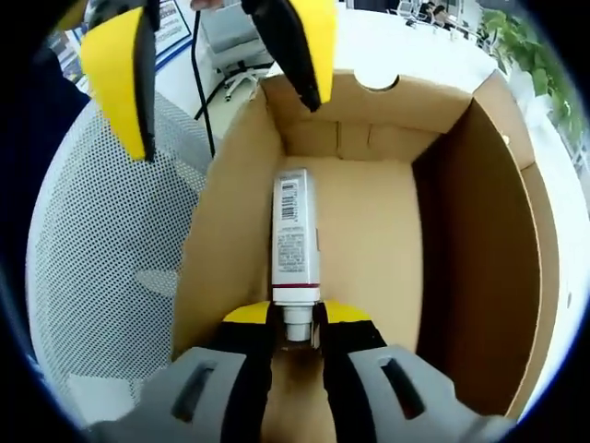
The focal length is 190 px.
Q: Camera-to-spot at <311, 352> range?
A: 0.112 meters
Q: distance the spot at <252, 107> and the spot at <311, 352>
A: 0.163 meters
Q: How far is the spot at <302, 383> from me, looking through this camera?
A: 0.102 meters
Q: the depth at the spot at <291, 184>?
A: 0.130 meters
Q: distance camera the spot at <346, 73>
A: 0.090 meters
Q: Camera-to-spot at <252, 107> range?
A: 0.098 meters
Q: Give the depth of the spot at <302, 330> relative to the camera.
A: 0.104 meters
